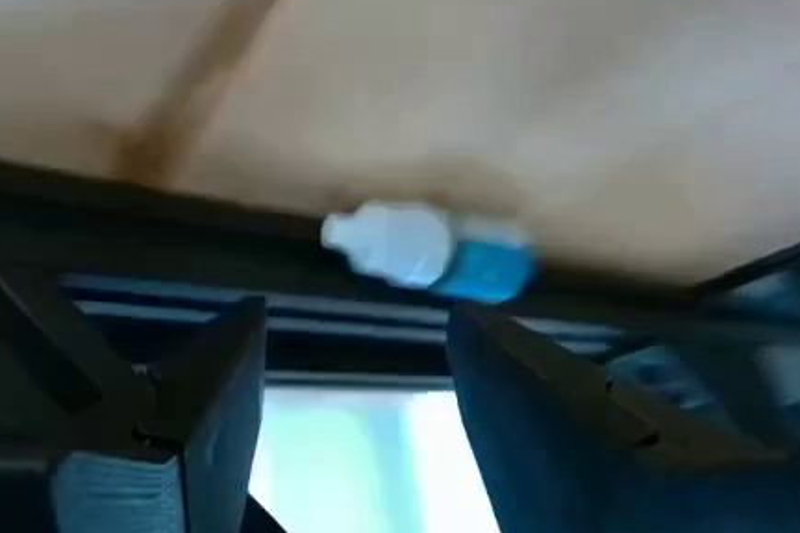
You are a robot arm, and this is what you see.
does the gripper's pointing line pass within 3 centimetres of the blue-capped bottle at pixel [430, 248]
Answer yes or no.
yes
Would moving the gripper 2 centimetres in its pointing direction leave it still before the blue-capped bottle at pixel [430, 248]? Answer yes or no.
yes
